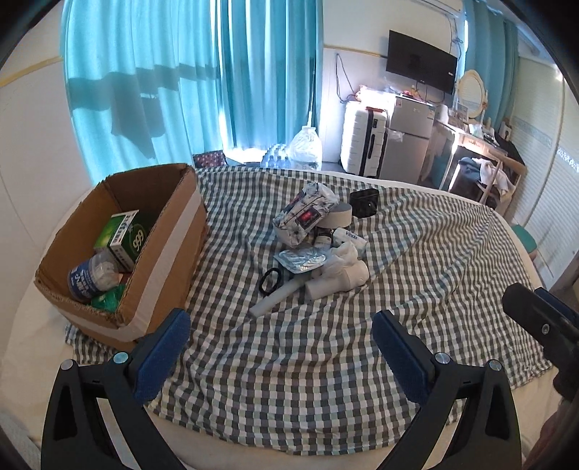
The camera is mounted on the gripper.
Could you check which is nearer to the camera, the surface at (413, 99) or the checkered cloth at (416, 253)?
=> checkered cloth at (416, 253)
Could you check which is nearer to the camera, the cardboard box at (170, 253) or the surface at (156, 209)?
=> cardboard box at (170, 253)
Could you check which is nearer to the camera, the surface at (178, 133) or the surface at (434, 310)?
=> surface at (434, 310)
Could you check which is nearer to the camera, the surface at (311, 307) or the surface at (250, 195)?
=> surface at (311, 307)
